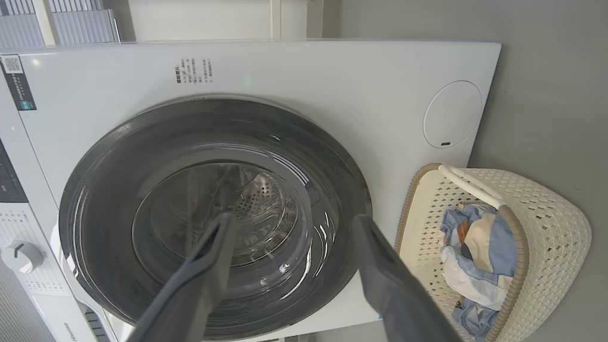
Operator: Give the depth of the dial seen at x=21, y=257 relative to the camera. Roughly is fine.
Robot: I'd estimate 15 inches.
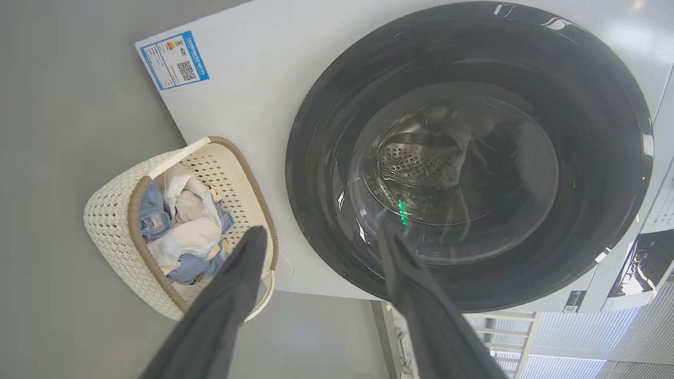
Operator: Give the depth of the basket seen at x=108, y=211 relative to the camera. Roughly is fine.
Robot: I'd estimate 12 inches.
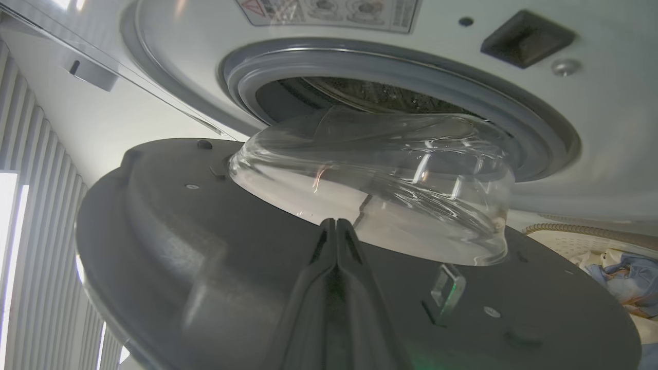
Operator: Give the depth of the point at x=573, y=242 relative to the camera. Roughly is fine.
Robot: I'd estimate 15 inches.
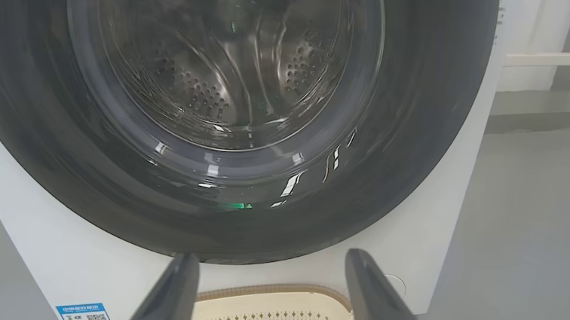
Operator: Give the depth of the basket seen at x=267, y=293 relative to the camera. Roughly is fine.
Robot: I'd estimate 20 inches.
